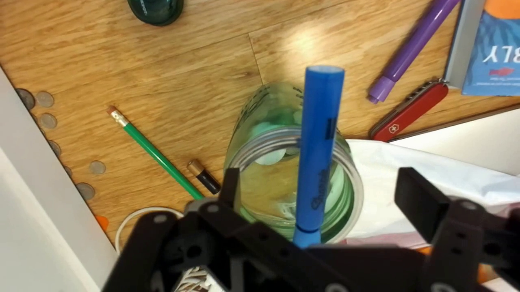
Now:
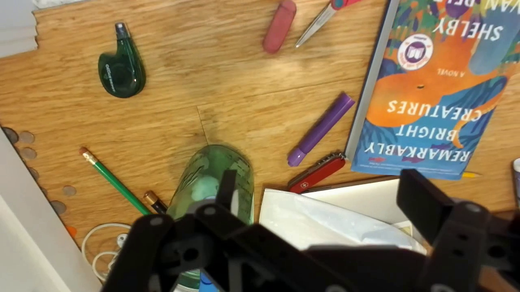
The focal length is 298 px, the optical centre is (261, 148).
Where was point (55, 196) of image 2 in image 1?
[81, 177]
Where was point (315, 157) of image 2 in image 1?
[403, 91]
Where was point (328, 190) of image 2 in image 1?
[425, 134]
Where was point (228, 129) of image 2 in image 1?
[289, 62]
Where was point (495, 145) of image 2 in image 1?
out of view
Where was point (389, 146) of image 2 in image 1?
[519, 49]
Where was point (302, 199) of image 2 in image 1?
[391, 149]
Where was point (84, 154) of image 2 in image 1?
[113, 113]
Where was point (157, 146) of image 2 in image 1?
[201, 95]
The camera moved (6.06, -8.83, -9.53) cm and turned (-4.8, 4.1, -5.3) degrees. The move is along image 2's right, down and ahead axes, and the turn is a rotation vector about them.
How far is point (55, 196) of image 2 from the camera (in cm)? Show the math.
In image 1: (81, 177)
Lens distortion: small
Without the rotation = (81, 177) rotated by (4.8, -4.1, 5.3) degrees = (50, 134)
Disparity in y = 134 − 196 = -62 px
Pixels from centre = 134 − 148 = -14 px
Depth = (focal length × move down − pixels from centre × move ahead) ÷ disparity = (298 × (-8.83) − (-14) × (-9.53)) ÷ (-62) = (-2631.34 − 133.42) ÷ (-62) = -2764.76 ÷ (-62) = 44.6 cm
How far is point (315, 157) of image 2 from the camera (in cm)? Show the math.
In image 1: (403, 91)
Lens distortion: small
Without the rotation = (403, 91) rotated by (4.8, -4.1, 5.3) degrees = (386, 79)
Disparity in y = 79 − 157 = -78 px
Pixels from centre = 79 − 148 = -69 px
Depth = (focal length × move down − pixels from centre × move ahead) ÷ disparity = (298 × (-8.83) − (-69) × (-9.53)) ÷ (-78) = (-2631.34 − 657.57) ÷ (-78) = -3288.91 ÷ (-78) = 42.2 cm
